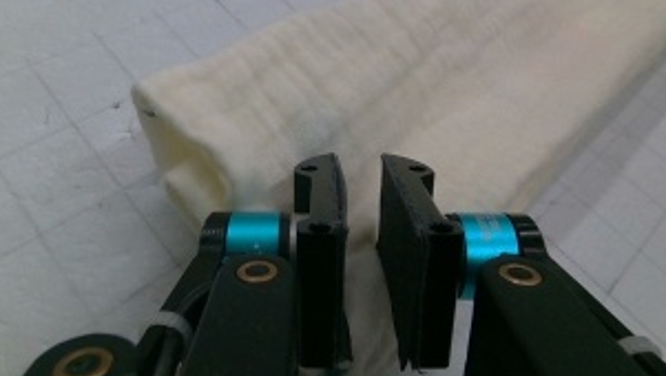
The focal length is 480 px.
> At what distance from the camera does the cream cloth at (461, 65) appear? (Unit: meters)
0.16 m
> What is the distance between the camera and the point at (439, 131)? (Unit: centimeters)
14 cm
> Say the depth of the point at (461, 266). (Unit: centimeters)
8 cm
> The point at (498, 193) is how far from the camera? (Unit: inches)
5 in
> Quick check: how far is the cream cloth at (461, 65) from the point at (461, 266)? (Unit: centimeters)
10 cm
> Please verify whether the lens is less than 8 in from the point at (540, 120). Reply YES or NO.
YES
